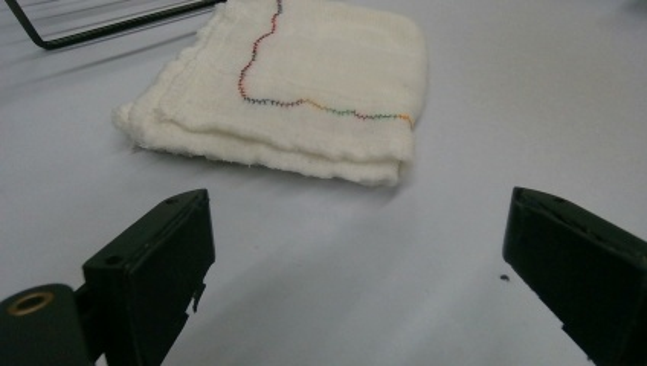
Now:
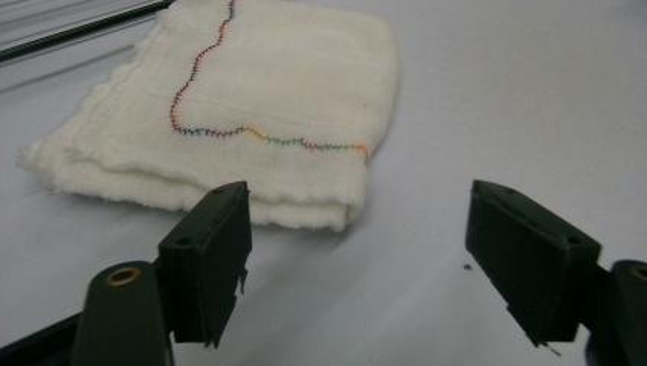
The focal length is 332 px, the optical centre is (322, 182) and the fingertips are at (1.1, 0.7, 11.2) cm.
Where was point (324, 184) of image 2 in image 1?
[378, 145]
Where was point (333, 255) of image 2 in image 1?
[387, 209]
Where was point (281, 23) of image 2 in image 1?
[325, 18]
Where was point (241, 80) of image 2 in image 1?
[297, 61]
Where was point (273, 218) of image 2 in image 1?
[337, 172]
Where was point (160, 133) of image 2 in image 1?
[232, 101]
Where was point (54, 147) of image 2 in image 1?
[142, 109]
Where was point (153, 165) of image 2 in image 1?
[230, 126]
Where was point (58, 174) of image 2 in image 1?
[148, 132]
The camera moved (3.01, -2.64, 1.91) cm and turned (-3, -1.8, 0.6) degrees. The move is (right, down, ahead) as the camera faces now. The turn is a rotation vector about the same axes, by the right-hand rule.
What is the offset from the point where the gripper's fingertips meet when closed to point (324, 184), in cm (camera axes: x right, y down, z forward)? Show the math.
Same point in image 1: (378, 145)
Lens distortion: small
Corrected for the turn = (378, 145) rotated by (3, 1.8, -0.6) degrees = (389, 126)
Disparity in x = 389 − 324 = 65 px
Pixels from centre = 389 − 322 = 67 px
Depth = (focal length × move right − pixels from centre × move ahead) ÷ disparity = (332 × 3.01 − 67 × 1.91) ÷ 65 = (999.32 − 127.97) ÷ 65 = 871.35 ÷ 65 = 13.4 cm
Right of the camera = (x − centre x) × depth ÷ focal length = (324 − 322) × 13.4 ÷ 332 = 0.1 cm
Down from the camera = (y − centre y) × depth ÷ focal length = (184 − 182) × 13.4 ÷ 332 = 0.1 cm
Offset = (right, down, depth) − fingertips = (0.1, 0.1, 13.4) − (1.1, 0.7, 11.2) = (-1.0, -0.6, 2.2) cm
Between the fingers? no
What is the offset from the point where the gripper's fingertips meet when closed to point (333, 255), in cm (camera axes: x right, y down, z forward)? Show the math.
Same point in image 1: (387, 209)
Lens distortion: small
Corrected for the turn = (387, 209) rotated by (3, 1.8, -0.6) degrees = (398, 191)
Disparity in x = 398 − 333 = 65 px
Pixels from centre = 398 − 322 = 76 px
Depth = (focal length × move right − pixels from centre × move ahead) ÷ disparity = (332 × 3.01 − 76 × 1.91) ÷ 65 = (999.32 − 145.16) ÷ 65 = 854.16 ÷ 65 = 13.1 cm
Right of the camera = (x − centre x) × depth ÷ focal length = (333 − 322) × 13.1 ÷ 332 = 0.4 cm
Down from the camera = (y − centre y) × depth ÷ focal length = (255 − 182) × 13.1 ÷ 332 = 2.9 cm
Offset = (right, down, depth) − fingertips = (0.4, 2.9, 13.1) − (1.1, 0.7, 11.2) = (-0.7, 2.2, 1.9) cm
Between the fingers? no
